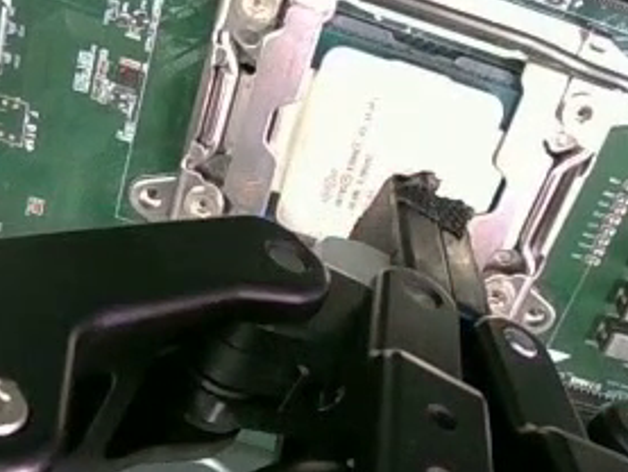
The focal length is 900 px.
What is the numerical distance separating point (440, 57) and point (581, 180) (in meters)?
0.04

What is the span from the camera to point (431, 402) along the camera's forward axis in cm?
9.5

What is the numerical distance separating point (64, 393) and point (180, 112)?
0.12m

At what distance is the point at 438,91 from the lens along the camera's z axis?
0.18 m

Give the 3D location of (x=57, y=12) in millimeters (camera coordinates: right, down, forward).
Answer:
(-53, -46, 189)

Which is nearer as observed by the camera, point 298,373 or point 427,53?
point 298,373

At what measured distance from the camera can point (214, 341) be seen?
10.7cm

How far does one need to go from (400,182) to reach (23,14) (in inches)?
3.45

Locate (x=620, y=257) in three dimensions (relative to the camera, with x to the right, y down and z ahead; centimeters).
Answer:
(7.0, 0.5, 20.3)

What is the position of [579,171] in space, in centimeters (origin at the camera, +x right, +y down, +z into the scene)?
(5.6, -1.4, 19.0)

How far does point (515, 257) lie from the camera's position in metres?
0.20

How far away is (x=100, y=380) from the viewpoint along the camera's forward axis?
0.09 m

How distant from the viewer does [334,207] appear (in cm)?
19.5

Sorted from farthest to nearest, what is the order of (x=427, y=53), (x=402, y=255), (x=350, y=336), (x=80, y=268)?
1. (x=427, y=53)
2. (x=402, y=255)
3. (x=350, y=336)
4. (x=80, y=268)

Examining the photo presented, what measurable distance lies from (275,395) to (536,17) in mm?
106

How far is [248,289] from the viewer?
105 millimetres

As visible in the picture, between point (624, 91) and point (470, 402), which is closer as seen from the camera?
point (470, 402)

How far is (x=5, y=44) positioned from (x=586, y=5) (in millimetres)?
120

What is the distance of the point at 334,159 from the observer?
19.0cm

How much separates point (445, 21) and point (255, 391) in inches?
3.94

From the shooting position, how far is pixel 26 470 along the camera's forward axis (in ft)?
0.23

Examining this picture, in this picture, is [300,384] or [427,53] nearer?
[300,384]

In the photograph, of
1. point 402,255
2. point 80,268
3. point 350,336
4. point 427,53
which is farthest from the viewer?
point 427,53
